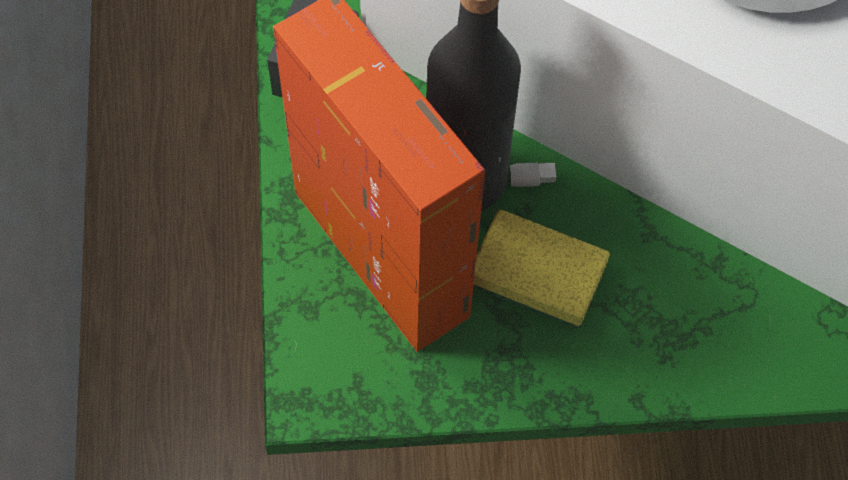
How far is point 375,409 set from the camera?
130.8 centimetres

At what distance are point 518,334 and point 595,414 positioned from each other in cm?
9.7

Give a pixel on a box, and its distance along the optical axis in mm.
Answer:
[380, 170], 1119 mm

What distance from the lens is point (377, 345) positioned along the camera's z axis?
1.333m

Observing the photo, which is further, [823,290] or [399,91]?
[823,290]

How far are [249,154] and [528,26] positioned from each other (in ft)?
3.434

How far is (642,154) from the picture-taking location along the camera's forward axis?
1340 mm

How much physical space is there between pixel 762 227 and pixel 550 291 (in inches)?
7.54

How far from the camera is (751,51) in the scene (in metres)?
1.199

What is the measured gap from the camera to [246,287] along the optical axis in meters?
2.170

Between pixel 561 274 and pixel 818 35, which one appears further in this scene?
pixel 561 274

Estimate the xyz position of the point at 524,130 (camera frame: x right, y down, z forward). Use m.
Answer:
(0.093, -0.101, 1.421)

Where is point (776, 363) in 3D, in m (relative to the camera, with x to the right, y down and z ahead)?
(0.305, 0.107, 1.331)

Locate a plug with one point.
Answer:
(531, 174)

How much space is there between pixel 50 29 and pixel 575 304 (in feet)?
3.311

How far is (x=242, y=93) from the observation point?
7.576ft

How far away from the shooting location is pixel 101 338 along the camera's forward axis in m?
2.133

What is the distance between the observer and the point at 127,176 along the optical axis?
2245mm
